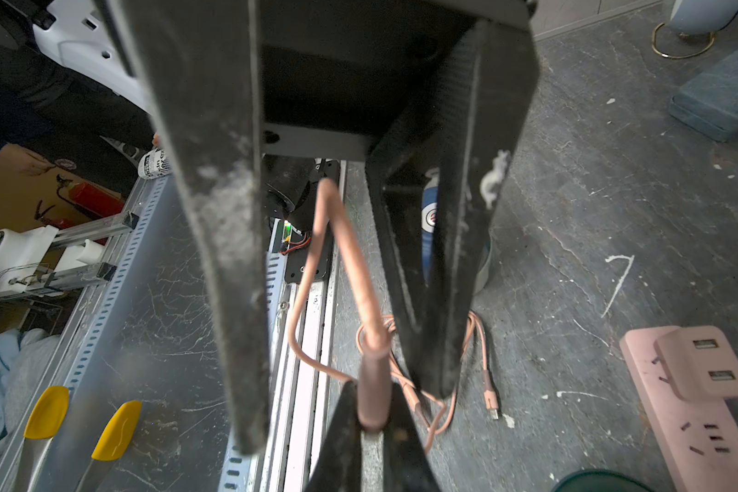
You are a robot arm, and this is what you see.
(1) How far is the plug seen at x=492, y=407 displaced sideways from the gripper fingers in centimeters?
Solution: 10.6 centimeters right
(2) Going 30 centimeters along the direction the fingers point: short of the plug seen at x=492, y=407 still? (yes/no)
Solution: No
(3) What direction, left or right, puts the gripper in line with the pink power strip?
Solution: Right
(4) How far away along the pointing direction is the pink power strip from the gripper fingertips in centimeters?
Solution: ~5.9 centimeters
